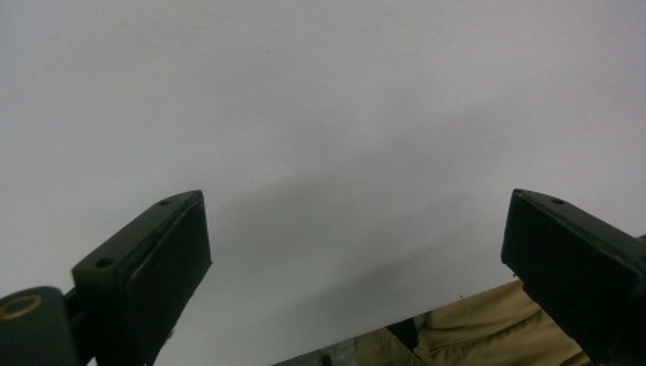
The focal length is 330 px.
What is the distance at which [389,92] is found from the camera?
0.488 ft

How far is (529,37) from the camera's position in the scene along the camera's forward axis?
151mm

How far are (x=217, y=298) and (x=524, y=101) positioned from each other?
0.578 ft

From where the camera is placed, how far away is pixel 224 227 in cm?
15.4

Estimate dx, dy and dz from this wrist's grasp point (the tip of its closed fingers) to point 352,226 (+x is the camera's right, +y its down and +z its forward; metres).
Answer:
(0.005, 0.013, 0.047)

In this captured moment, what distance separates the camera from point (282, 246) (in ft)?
0.520

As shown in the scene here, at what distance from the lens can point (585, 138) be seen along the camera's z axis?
16.5 cm

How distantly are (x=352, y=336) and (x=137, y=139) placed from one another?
0.141 metres

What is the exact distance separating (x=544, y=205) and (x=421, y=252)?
91 millimetres

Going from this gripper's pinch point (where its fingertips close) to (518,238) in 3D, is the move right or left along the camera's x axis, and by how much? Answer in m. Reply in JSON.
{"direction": "right", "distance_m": 0.044}

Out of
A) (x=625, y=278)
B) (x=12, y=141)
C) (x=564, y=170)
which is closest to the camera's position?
(x=625, y=278)

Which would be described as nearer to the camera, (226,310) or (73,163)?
(73,163)

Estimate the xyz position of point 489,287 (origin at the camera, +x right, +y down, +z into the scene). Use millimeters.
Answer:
(89, 56, 176)

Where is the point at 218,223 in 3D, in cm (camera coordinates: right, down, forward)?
(-4.8, 1.9, 15.3)

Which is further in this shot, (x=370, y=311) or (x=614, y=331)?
(x=370, y=311)

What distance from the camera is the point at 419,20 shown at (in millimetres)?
145

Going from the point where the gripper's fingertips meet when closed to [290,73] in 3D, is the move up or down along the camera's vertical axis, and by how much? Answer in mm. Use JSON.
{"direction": "up", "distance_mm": 54}

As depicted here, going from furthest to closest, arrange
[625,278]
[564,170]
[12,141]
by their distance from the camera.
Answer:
[564,170] → [12,141] → [625,278]

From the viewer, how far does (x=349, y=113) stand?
0.149m

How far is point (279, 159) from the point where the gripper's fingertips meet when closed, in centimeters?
5.0

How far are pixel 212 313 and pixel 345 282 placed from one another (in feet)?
0.220

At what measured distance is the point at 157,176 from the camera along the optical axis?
14.5 cm

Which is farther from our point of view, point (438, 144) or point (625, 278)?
point (438, 144)

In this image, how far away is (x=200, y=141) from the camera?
144 mm

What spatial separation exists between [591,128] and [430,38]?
0.096 metres

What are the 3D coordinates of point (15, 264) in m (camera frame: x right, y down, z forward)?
(-0.137, 0.036, 0.147)

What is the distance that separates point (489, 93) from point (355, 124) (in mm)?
65
